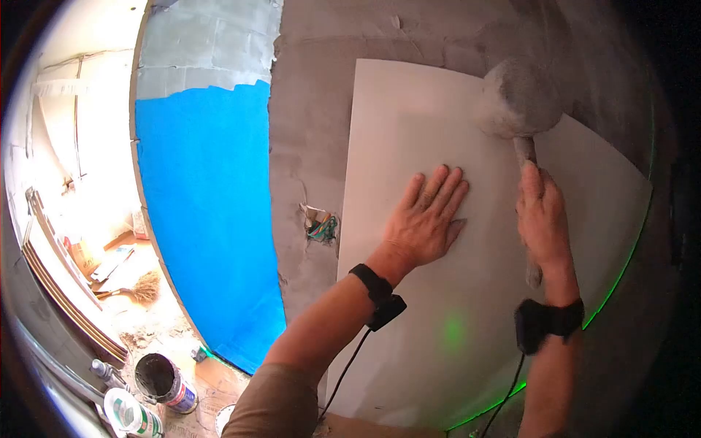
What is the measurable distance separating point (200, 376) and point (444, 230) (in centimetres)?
164.0

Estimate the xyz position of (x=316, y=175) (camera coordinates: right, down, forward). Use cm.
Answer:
(-4.7, -7.0, 39.8)

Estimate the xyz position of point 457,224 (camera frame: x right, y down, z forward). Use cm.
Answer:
(18.3, 1.6, 32.5)

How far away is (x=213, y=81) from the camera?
32.17 inches

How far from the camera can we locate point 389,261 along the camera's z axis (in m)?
0.334

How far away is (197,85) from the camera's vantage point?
74.3 centimetres

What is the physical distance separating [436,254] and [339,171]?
211 mm

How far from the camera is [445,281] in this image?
1.267 ft

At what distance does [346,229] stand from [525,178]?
0.965 ft

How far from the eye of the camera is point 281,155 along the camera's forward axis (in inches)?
15.77

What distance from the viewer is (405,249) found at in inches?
13.08

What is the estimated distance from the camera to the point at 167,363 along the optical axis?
792 millimetres

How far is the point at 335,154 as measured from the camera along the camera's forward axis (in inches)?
14.61

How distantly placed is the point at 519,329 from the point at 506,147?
0.838ft

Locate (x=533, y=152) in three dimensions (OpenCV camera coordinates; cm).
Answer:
(22.0, -7.2, 18.3)

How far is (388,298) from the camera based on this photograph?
12.39 inches
